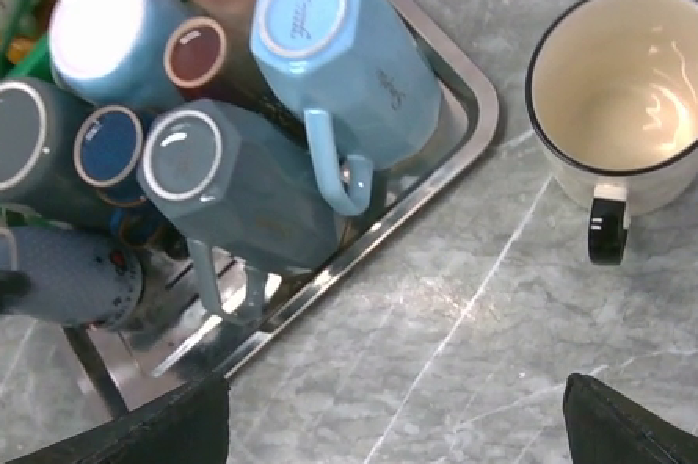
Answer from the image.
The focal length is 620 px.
In a photo editor, should I drag the light blue mug at (338, 57) right or left to bring it horizontally closer to the cream mug at (631, 80)? right
If a gripper meant to grasp the leftmost of the light blue mug at (338, 57) or the cream mug at (631, 80) in the image slipped onto the other one, which did it end up grasping? the cream mug
